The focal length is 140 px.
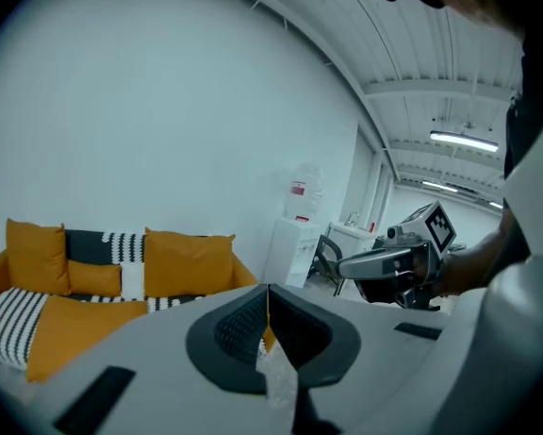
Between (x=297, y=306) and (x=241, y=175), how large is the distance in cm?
100.7

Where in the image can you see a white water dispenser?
(297,246)

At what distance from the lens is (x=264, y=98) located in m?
0.898

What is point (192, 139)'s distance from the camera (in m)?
0.722

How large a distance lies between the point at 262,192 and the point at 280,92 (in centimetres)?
87.5

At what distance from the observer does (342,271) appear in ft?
0.587

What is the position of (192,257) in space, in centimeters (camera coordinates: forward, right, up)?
(68.1, -41.6, -21.3)

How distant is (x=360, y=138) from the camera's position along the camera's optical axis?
2.378 m

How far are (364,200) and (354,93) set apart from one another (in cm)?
240.8

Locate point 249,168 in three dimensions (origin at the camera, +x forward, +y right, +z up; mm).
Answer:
(1005, -162, 363)

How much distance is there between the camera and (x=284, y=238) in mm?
1163

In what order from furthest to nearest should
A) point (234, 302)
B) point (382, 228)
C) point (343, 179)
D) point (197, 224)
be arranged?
1. point (382, 228)
2. point (343, 179)
3. point (197, 224)
4. point (234, 302)

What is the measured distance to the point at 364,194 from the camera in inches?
121.84

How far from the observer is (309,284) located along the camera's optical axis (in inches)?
69.33

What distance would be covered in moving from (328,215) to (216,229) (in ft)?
4.802

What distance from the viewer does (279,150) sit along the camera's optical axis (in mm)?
1116

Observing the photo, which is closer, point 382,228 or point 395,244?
point 395,244

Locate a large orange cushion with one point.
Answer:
[70,326]

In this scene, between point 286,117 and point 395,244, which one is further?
point 286,117
